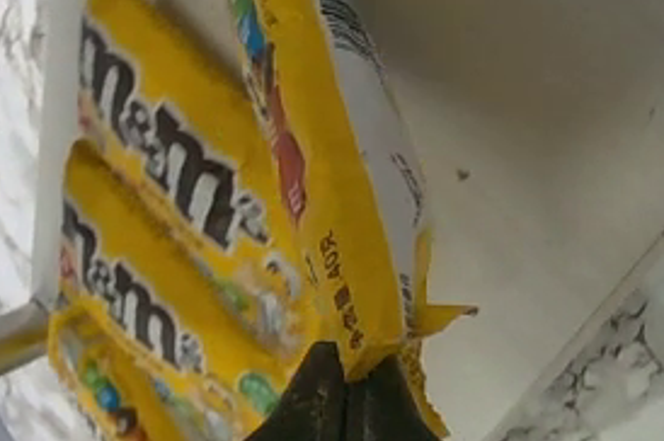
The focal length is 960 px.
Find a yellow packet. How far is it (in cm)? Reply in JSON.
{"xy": [352, 182], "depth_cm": 13.9}
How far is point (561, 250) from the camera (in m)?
0.189
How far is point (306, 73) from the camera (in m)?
0.149
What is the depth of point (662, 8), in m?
0.153
